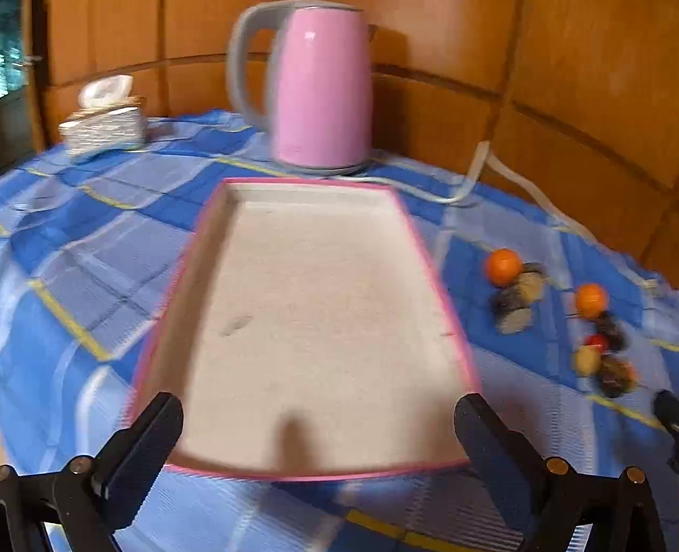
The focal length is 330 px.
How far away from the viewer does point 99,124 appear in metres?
0.453

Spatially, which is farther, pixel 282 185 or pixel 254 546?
pixel 282 185

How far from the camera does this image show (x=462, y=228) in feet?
1.231

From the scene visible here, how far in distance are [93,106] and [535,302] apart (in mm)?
806

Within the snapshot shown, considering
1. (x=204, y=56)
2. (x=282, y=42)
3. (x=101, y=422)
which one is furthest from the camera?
(x=204, y=56)

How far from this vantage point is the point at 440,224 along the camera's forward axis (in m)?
0.371

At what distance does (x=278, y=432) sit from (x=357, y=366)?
0.225 ft

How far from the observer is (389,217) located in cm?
34.2

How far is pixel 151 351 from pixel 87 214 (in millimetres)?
300

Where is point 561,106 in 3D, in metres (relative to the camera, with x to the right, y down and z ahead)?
(0.368, -0.285, 0.392)

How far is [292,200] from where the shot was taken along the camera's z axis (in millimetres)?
357

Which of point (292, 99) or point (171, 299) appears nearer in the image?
point (171, 299)

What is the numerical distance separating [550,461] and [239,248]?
279mm

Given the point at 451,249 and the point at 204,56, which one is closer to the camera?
the point at 451,249

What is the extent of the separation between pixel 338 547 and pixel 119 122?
0.702 m

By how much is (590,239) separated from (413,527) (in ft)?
1.689

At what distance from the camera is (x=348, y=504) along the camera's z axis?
0.138m

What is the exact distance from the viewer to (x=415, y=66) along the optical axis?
460mm

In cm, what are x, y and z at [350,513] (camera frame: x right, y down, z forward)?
(0.8, 12.1, 13.5)

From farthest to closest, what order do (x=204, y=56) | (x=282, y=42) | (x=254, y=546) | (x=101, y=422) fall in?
(x=204, y=56)
(x=282, y=42)
(x=101, y=422)
(x=254, y=546)

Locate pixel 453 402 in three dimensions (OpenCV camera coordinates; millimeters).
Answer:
(72, 77, 183)

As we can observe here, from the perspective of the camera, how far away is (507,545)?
120 millimetres

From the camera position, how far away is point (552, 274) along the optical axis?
0.347m
